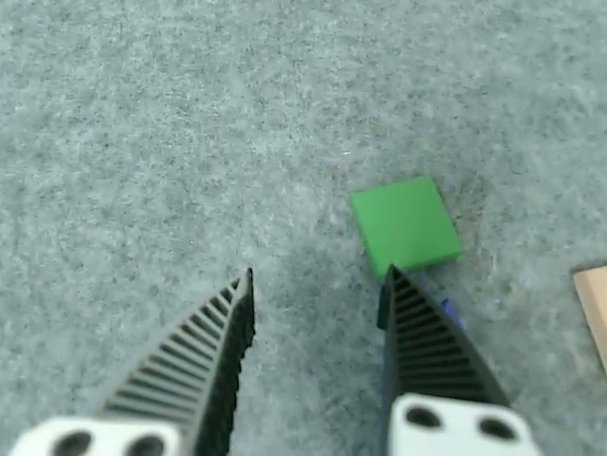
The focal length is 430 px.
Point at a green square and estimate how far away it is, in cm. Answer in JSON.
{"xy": [405, 225], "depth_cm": 16.5}
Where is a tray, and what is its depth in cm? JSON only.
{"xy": [593, 304], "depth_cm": 16.2}
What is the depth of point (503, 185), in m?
0.183
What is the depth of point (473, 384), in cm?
8.4
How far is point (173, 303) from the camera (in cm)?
17.0
